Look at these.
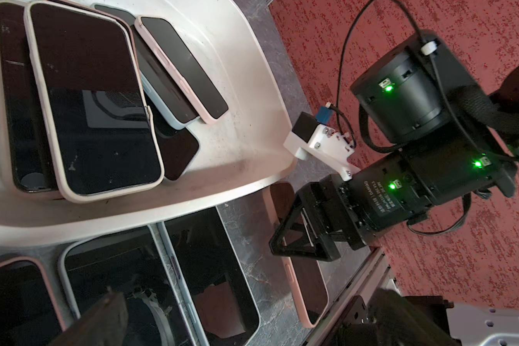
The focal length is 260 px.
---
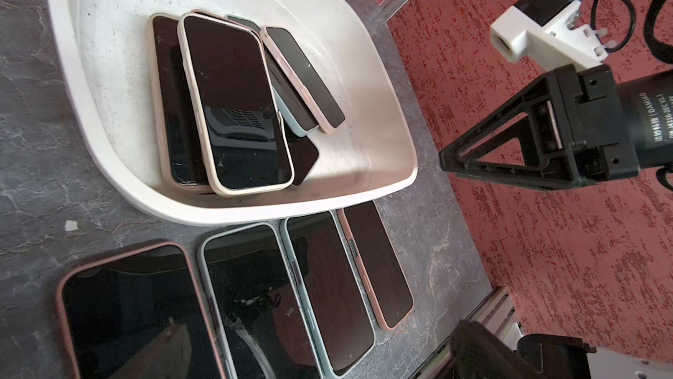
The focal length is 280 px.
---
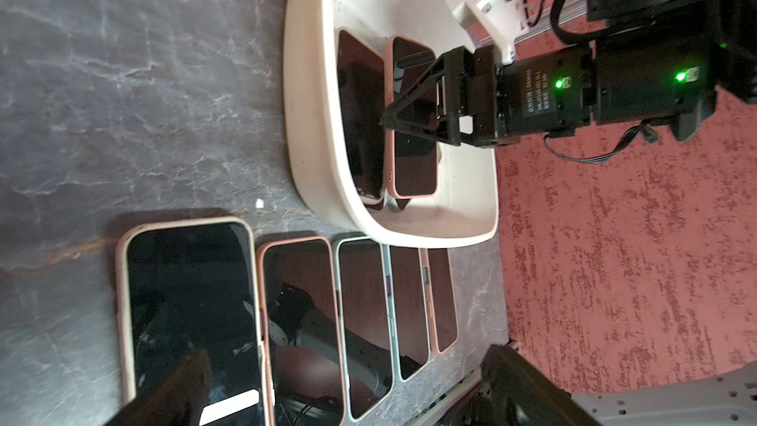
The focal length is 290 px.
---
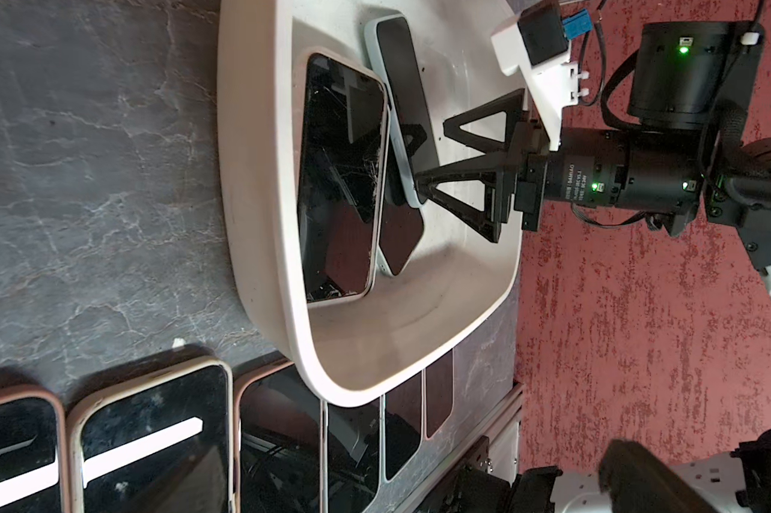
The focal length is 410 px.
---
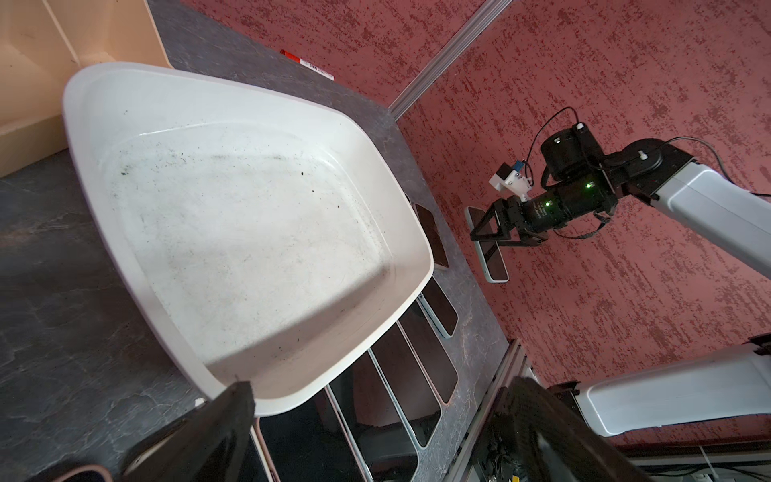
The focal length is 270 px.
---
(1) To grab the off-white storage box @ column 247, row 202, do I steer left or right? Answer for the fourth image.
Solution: Left, that's it.
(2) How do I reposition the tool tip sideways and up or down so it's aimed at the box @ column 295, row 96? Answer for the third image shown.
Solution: 1.6 inches left and 2.0 inches up, then it's aligned.
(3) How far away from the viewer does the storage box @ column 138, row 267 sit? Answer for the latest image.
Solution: Somewhere near 6.1 inches.
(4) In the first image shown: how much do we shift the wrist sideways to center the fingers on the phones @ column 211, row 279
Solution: My estimate is 1.5 inches left.
